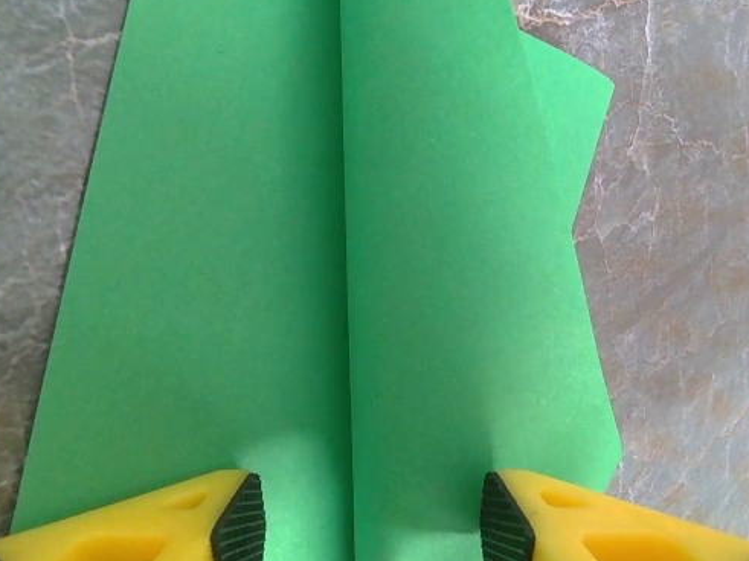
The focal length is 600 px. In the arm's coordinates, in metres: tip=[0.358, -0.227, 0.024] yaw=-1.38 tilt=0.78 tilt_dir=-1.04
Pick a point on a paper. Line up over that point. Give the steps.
Paper: at (220, 314)
Where the gripper would land: (351, 484)
Error right in the picture ≈ -0.017 m
Error up in the picture ≈ 0.031 m
Picture right, in the arm's axes = (cos(yaw), sin(yaw)) = (cos(-1.38), sin(-1.38)) = (0.190, -0.982)
Picture up, in the arm's axes = (-sin(yaw), cos(yaw)) = (0.982, 0.190)
Move = error right × picture right + error up × picture up = -0.017 × (0.190, -0.982) + 0.031 × (0.982, 0.190) = (0.027, 0.023) m
New position = tip + move = (0.358, -0.227) + (0.027, 0.023) = (0.385, -0.204) m
Length of the move = √(0.027² + 0.023²) = 0.035 m
Lined up already (within 0.02 m)? 0.035 ≥ 0.02, so no
